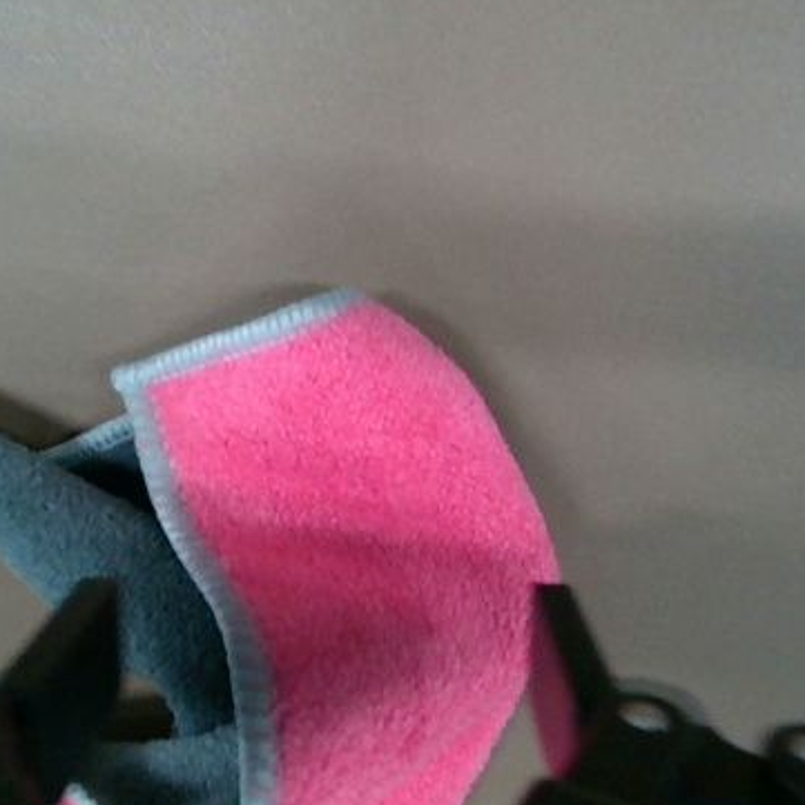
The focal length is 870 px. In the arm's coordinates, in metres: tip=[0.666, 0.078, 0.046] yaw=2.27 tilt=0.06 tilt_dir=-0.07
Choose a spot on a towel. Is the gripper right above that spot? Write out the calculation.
Towel: at (342, 522)
Where the gripper would land: (332, 616)
Error right in the image ≈ 0.000 m
Error up in the image ≈ 0.011 m
Image right, in the arm's axes = (cos(yaw), sin(yaw)) = (cos(2.27), sin(2.27)) = (-0.644, 0.765)
Image up, in the arm's axes = (-sin(yaw), cos(yaw)) = (-0.765, -0.644)
Move = error right · image right + error up · image up = 0.000 · (-0.644, 0.765) + 0.011 · (-0.765, -0.644) = (-0.008, -0.007) m
Goal = tip + move = (0.666, 0.078) + (-0.008, -0.007) = (0.658, 0.071) m
Length of the move = √((-0.008)² + (-0.007)²) = 0.011 m
Lined up (within 0.02 m)? 0.011 < 0.02, so yes
